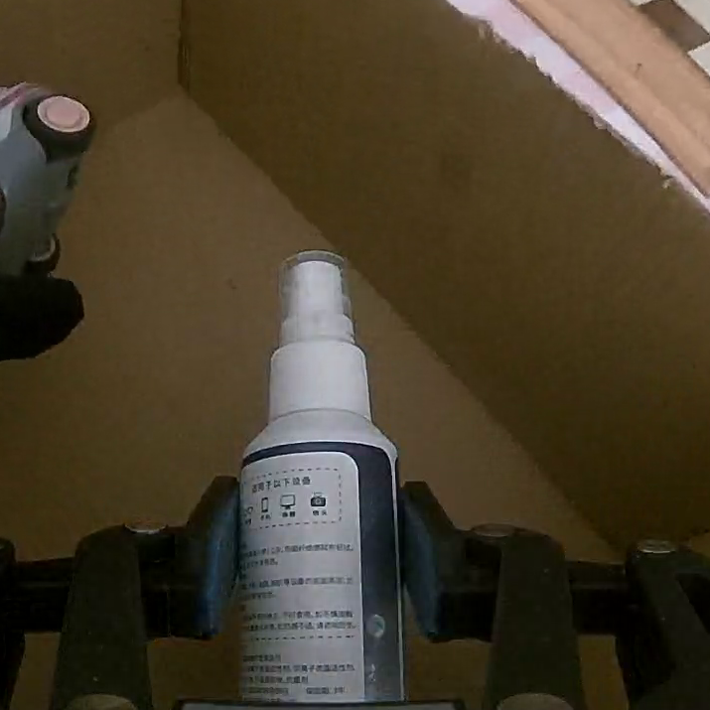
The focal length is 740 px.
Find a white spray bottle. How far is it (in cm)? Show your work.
Position in the image: (319, 484)
Endpoints: (241, 479), (397, 476)
Span in pixels = sqrt((397 - 241)^2 + (479 - 476)^2) = 156 px
True span ≈ 2.7 cm
Depth = focal length * true span / span in pixels = 740 * 2.7 / 156 = 12.8 cm
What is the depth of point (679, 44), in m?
0.277
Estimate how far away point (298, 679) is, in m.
0.108
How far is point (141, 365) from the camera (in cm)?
22.0
